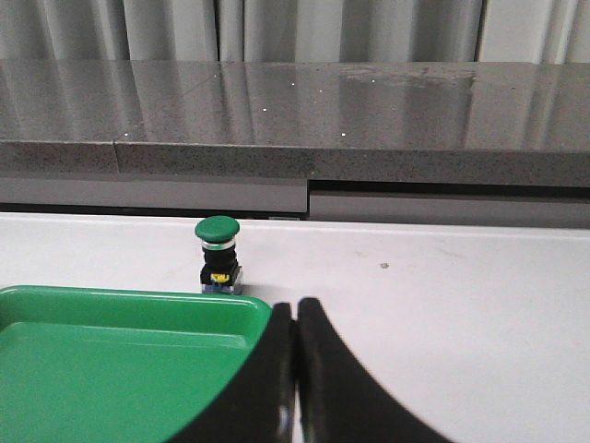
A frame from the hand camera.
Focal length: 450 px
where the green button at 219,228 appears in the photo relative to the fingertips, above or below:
above
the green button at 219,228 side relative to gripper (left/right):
left
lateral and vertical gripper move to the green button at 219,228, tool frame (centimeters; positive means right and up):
[-7, -8]
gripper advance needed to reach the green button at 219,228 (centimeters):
26
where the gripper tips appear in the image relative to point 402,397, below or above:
above
